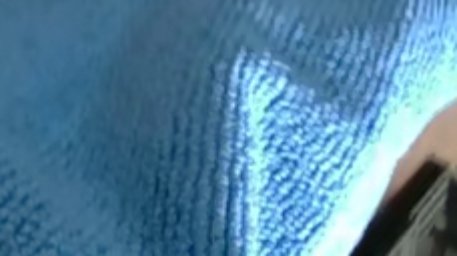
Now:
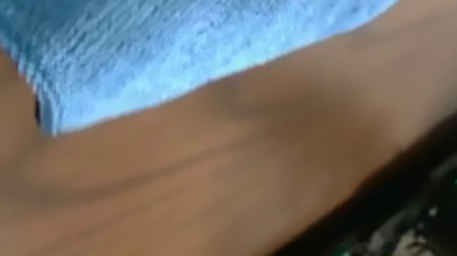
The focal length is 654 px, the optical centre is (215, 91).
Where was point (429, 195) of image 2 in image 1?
out of view
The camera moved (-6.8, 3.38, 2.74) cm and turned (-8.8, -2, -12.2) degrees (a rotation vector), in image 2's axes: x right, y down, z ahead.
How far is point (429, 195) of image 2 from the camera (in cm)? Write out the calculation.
In image 1: out of view, so can't triangulate
Depth ≈ 49.2 cm
